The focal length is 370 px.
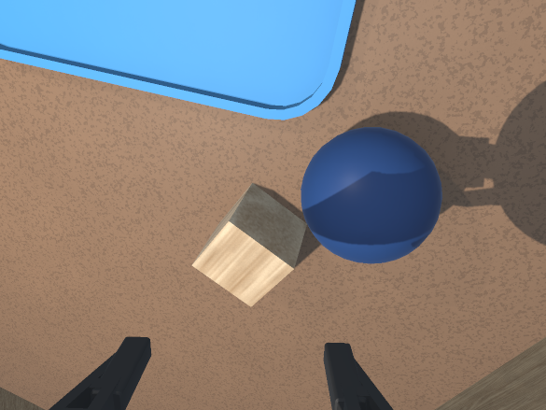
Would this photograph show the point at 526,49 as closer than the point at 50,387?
Yes

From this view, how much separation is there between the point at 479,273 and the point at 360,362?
123mm

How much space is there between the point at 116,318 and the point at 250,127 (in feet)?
0.80

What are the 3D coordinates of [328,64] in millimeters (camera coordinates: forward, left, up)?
(185, -28, 71)

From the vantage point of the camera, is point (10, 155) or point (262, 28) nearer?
point (262, 28)

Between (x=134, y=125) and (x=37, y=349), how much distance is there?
333 millimetres

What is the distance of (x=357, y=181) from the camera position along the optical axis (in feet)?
0.50

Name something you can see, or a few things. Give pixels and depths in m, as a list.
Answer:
- block (252,247): 0.204 m
- ball (371,195): 0.151 m

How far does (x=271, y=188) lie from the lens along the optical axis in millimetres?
234

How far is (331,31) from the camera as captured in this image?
177 mm

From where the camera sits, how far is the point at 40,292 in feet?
1.18

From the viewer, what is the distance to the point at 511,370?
4.591 ft

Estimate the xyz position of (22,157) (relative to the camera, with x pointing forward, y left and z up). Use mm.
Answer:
(272, 185, 36)

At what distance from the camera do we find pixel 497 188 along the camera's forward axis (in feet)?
0.66

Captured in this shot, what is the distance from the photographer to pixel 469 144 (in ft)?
0.63

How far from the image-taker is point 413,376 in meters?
0.29

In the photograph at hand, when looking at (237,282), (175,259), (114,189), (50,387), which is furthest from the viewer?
(50,387)

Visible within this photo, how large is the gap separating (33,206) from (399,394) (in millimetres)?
335
